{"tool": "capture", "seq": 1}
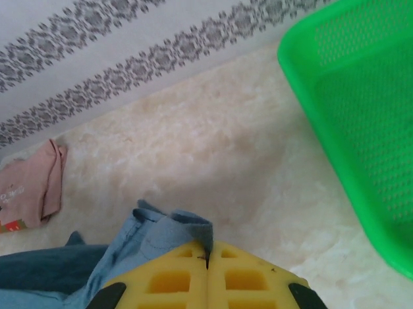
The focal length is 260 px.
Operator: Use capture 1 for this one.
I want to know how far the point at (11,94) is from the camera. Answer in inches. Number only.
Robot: 23.4
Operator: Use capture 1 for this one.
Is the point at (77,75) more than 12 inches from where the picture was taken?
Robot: yes
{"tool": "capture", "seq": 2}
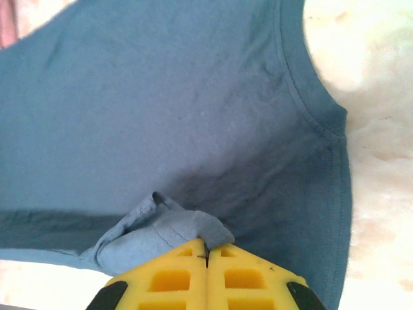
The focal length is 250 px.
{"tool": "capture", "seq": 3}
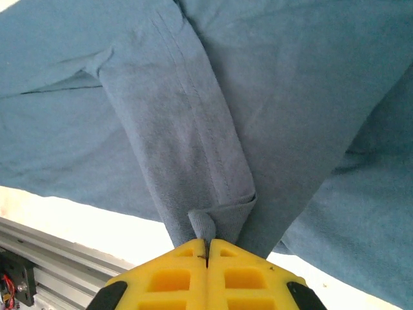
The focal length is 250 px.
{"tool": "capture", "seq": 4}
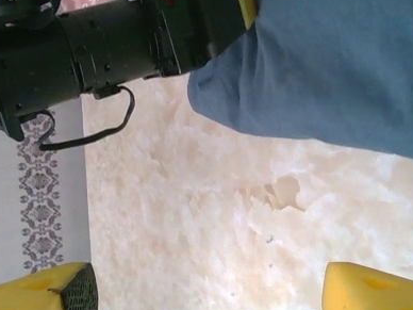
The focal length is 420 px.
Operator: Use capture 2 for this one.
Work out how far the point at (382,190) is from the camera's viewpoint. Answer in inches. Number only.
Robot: 7.0
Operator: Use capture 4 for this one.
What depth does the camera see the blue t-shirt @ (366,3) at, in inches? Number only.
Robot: 8.8
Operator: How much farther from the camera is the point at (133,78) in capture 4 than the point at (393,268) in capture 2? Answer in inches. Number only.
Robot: 4.6
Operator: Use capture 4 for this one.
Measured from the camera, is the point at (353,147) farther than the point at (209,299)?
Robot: no
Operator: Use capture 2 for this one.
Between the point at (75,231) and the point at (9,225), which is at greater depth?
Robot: point at (9,225)
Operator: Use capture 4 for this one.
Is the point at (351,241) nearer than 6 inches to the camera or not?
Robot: no
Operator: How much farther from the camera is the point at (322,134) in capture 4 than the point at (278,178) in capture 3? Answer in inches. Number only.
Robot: 4.7
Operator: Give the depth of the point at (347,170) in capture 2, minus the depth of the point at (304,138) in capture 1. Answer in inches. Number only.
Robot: -8.5
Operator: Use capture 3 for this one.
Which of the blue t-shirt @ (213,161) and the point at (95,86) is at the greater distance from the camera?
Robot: point at (95,86)
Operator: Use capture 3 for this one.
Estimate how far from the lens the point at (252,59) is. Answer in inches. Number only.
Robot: 6.2
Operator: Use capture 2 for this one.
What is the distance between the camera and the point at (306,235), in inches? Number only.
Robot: 7.8
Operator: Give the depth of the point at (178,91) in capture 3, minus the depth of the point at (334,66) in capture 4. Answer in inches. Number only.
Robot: -3.1
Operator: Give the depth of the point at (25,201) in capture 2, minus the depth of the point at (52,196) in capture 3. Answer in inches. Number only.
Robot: 5.3
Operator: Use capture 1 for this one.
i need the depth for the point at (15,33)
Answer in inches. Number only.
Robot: 18.7
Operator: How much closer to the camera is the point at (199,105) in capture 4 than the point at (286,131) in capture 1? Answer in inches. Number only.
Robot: 2.3
